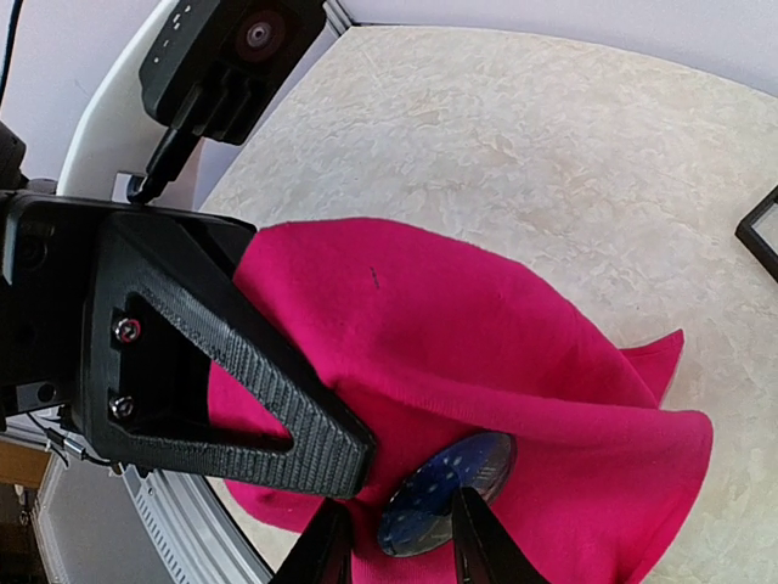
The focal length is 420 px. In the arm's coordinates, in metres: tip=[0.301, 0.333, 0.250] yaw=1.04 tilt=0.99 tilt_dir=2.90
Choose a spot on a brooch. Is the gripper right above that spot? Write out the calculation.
Brooch: pixel (446, 487)
Going straight down, the gripper lands at: (397, 506)
Gap right in the image ≈ 0.014 m
Gap up in the image ≈ 0.005 m
Image right, in the arm's axes = (cos(yaw), sin(yaw)) = (cos(1.04), sin(1.04)) = (0.506, 0.862)
Image up, in the arm's axes = (-sin(yaw), cos(yaw)) = (-0.862, 0.506)
Move = gap right × image right + gap up × image up = 0.014 × (0.506, 0.862) + 0.005 × (-0.862, 0.506) = (0.003, 0.015) m
Goal = tip + move = (0.301, 0.333) + (0.003, 0.015) = (0.304, 0.348) m
Length of the move = √(0.003² + 0.015²) = 0.015 m
Lined up (within 0.02 m)? 0.015 < 0.02, so yes
